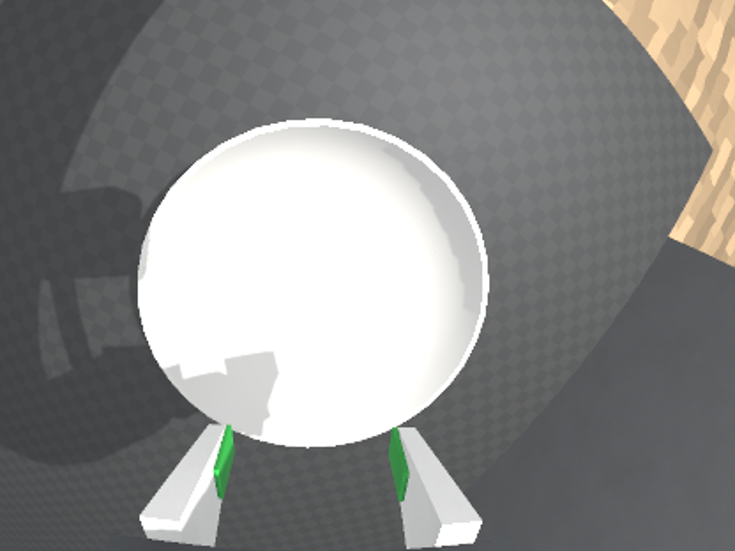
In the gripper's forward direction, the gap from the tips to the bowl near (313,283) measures 13.2 cm.
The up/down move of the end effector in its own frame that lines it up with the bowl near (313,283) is 1.7 cm up.
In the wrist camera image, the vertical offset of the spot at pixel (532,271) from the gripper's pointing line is 2.5 cm up.
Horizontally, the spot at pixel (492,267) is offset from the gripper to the right.
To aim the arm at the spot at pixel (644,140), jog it 24.7 cm right and 13.5 cm up.
